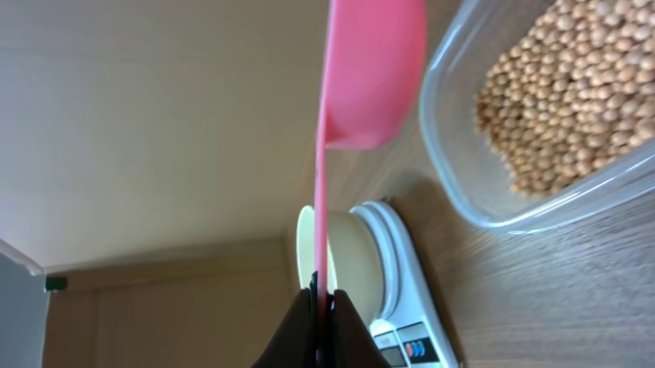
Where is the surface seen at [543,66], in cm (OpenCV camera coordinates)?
(12.0, -6.4, 17.9)

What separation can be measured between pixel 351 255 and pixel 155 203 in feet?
2.20

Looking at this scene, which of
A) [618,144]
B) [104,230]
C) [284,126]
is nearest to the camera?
[618,144]

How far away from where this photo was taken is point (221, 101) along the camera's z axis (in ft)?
1.93

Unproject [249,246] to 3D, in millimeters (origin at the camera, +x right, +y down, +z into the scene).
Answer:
(-265, 224, 1173)

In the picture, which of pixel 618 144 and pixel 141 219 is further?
pixel 141 219

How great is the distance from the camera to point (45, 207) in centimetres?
73.7

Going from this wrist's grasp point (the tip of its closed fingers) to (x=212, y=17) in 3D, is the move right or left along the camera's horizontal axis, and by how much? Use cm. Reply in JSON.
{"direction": "left", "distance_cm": 15.3}

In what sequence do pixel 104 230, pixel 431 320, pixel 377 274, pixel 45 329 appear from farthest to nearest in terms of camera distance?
pixel 45 329 → pixel 104 230 → pixel 377 274 → pixel 431 320

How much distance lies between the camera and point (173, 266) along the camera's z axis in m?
1.11

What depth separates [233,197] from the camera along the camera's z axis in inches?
35.31

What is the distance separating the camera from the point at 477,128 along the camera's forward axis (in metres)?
0.21

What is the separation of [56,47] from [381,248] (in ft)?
1.63

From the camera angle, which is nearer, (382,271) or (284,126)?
(382,271)

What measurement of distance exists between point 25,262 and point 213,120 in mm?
805

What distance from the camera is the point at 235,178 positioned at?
32.02 inches

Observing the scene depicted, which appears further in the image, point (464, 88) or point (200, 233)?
point (200, 233)

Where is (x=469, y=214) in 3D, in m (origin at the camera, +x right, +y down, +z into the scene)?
(0.081, 0.017, 0.184)

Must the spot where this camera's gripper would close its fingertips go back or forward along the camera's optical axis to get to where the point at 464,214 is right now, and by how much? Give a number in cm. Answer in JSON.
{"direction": "forward", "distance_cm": 9.2}

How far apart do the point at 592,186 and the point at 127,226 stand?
3.323 feet

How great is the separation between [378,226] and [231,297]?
88.2 cm

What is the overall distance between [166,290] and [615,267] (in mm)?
1165

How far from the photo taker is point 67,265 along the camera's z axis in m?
1.03

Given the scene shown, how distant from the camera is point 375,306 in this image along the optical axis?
35.2 centimetres

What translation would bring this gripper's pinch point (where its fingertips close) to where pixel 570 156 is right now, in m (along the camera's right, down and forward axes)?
(0.127, -0.049, 0.074)

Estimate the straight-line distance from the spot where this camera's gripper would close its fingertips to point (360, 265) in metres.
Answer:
0.25

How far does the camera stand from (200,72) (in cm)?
52.4
